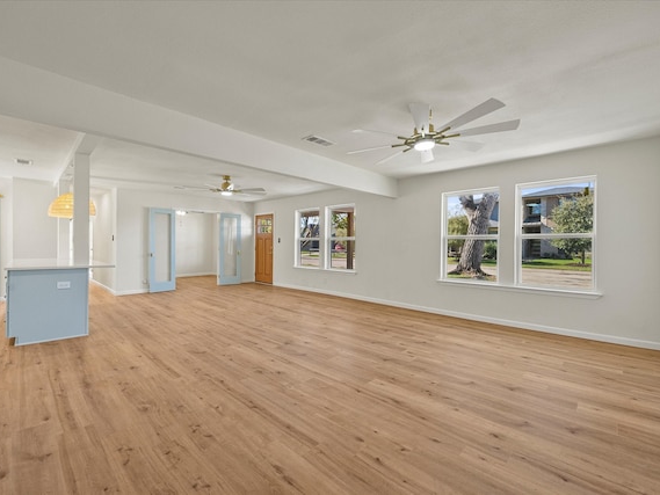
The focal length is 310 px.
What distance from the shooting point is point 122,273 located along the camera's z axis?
741 centimetres

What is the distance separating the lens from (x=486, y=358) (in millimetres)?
3633

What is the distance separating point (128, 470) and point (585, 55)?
13.0 feet

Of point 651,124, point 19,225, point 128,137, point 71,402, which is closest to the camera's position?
point 71,402

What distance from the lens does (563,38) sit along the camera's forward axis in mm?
2098

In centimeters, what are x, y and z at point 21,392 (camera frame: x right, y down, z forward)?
(-265, 124, 256)

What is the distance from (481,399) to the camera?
8.81ft

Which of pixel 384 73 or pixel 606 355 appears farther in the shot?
pixel 606 355

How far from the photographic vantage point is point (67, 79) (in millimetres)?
2485

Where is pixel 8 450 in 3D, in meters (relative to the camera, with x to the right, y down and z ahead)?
(-1.98, 1.25, 1.84)

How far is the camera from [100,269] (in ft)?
28.3

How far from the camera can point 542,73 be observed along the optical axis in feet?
8.27

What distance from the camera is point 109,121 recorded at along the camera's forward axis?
2.71 meters

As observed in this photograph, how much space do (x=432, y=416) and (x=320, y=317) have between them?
10.8ft

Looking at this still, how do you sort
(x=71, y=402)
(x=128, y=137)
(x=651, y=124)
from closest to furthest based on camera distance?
(x=71, y=402) < (x=128, y=137) < (x=651, y=124)

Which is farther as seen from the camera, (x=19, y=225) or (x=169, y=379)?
(x=19, y=225)

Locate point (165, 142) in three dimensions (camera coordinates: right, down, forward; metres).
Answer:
(-1.66, -1.06, 3.07)

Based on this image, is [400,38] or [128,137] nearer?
[400,38]

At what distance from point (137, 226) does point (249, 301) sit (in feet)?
12.1

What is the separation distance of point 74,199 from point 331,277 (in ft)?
17.4

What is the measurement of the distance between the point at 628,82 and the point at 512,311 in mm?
3396

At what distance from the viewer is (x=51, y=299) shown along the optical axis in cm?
395

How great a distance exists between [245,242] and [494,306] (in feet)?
23.7
